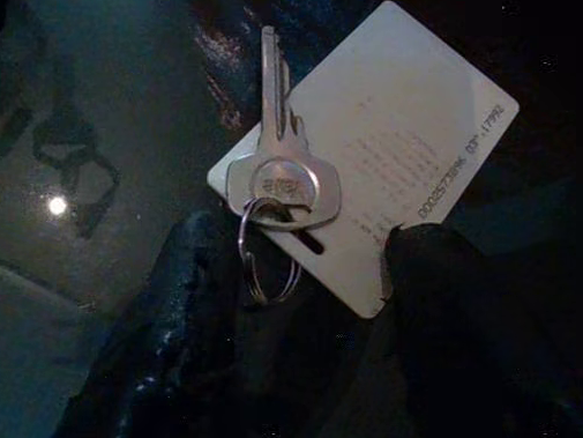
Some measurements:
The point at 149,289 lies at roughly 74 millimetres from the camera.
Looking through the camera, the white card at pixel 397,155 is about 124 millimetres away.
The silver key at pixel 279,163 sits 112 millimetres from the camera.
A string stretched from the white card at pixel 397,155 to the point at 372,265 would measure 31 millimetres.
